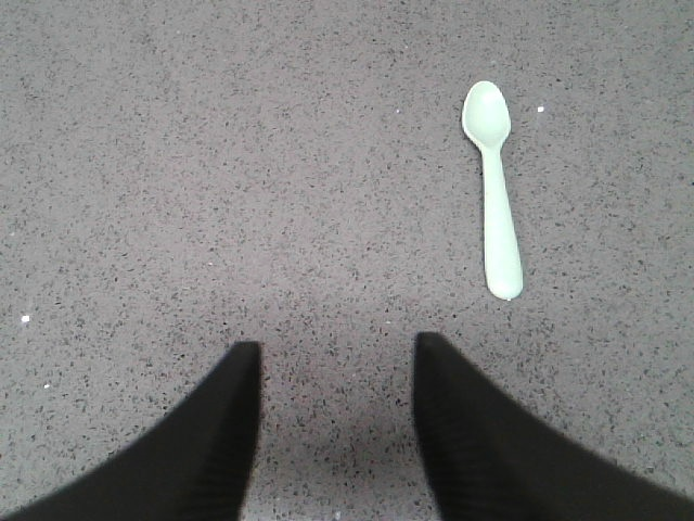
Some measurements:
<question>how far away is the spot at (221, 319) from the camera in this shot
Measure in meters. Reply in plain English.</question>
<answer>In camera coordinates, the spot at (221, 319) has a depth of 0.336 meters.</answer>
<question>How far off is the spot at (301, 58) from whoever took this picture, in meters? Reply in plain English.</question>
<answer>The spot at (301, 58) sits 0.420 meters from the camera.</answer>
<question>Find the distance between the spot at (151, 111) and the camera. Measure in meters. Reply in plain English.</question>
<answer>In camera coordinates, the spot at (151, 111) has a depth of 0.404 meters.</answer>
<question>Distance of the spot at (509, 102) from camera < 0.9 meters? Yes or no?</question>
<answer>Yes.</answer>
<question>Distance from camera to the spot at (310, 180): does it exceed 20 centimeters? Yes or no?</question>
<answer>Yes.</answer>
